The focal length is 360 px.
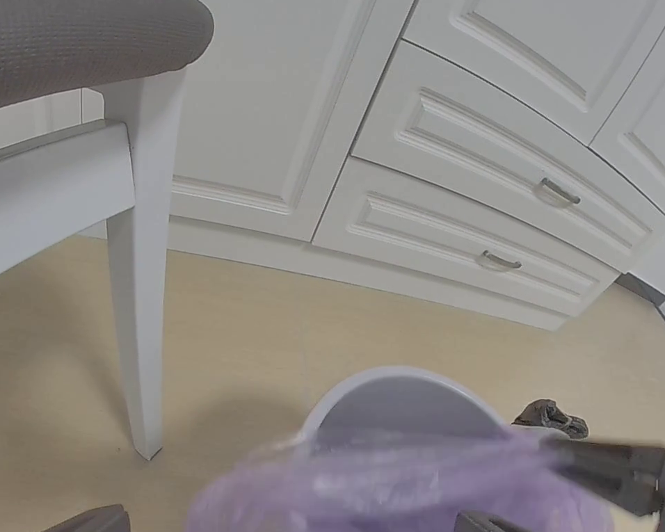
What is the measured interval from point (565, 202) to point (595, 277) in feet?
1.004

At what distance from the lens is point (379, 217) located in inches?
25.50

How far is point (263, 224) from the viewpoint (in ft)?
2.050

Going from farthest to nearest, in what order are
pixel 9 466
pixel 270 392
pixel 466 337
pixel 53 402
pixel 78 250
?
1. pixel 466 337
2. pixel 78 250
3. pixel 270 392
4. pixel 53 402
5. pixel 9 466

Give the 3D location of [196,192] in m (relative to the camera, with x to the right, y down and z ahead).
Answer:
(-0.217, -0.125, 0.566)

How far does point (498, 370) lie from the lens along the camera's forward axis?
744 mm

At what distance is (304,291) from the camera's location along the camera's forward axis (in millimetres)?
690

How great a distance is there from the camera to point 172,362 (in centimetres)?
46.8

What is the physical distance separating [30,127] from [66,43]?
0.554m

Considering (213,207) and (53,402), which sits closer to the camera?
(53,402)

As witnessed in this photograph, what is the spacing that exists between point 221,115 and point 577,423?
0.688 metres

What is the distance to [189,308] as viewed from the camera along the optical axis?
554mm

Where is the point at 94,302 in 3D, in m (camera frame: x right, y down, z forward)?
(-0.370, 0.045, 0.491)

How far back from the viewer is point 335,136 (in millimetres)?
540

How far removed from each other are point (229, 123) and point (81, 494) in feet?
1.711

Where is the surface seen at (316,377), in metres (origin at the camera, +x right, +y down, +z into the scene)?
(-0.023, 0.174, 0.546)

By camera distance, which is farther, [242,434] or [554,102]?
[554,102]

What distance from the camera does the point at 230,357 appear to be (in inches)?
20.23

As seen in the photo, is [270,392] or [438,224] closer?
[270,392]

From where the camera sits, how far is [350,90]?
1.634ft

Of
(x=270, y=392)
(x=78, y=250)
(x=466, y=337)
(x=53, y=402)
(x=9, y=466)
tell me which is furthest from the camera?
(x=466, y=337)

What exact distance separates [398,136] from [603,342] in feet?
3.709

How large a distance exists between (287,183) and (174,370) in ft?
1.106
